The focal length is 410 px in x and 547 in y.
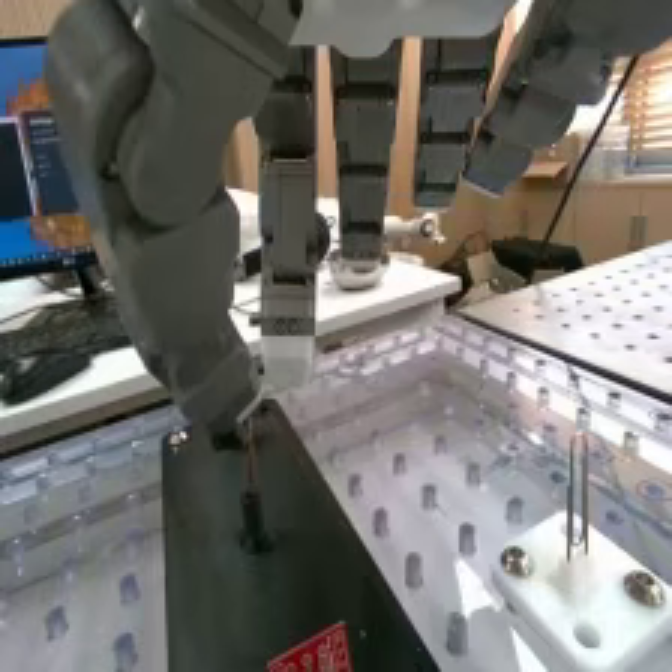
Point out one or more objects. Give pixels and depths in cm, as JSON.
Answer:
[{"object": "black plate", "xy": [205, 586], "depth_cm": 14.3}]

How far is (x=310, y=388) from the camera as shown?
0.938 ft

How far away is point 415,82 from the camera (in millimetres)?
2746

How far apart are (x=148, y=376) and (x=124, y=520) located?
38.2 cm

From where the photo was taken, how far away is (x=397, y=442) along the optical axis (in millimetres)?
220

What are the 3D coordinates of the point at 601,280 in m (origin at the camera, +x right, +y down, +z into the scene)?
(0.256, -0.040, 0.400)

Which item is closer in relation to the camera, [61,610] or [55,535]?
[61,610]

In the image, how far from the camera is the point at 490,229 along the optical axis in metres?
3.241

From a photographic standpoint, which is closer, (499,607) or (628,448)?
(499,607)

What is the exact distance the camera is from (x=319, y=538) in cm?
15.5

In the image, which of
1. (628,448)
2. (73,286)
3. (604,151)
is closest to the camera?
(628,448)

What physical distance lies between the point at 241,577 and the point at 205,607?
1.4 centimetres

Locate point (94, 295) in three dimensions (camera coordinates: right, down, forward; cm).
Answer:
(-53.8, -6.4, 89.2)

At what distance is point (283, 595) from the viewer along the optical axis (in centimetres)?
13.6

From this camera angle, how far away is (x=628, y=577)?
0.413 ft

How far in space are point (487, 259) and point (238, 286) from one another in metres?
2.042

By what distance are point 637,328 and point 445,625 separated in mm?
257

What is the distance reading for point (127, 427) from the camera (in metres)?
0.271
